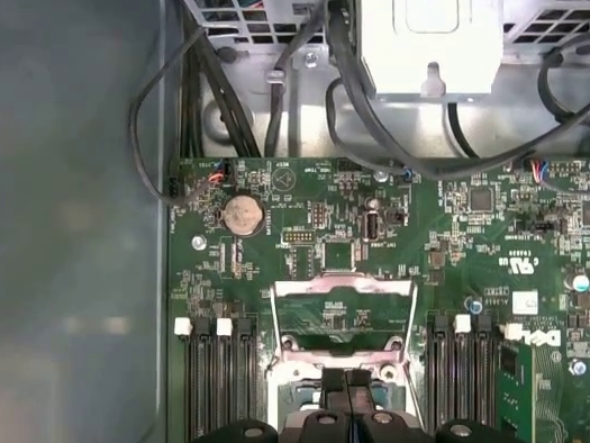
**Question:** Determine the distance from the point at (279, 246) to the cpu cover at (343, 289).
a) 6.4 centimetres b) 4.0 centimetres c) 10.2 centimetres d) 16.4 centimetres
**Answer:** b) 4.0 centimetres

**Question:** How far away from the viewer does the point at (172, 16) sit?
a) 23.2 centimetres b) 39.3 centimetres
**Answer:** a) 23.2 centimetres

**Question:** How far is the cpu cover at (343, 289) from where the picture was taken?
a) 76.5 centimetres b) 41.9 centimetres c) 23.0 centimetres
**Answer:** c) 23.0 centimetres

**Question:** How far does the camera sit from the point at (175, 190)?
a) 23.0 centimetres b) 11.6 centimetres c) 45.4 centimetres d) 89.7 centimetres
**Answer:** a) 23.0 centimetres

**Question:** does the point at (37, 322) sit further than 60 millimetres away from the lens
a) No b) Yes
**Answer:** b) Yes

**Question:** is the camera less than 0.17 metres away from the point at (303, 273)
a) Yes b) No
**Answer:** b) No

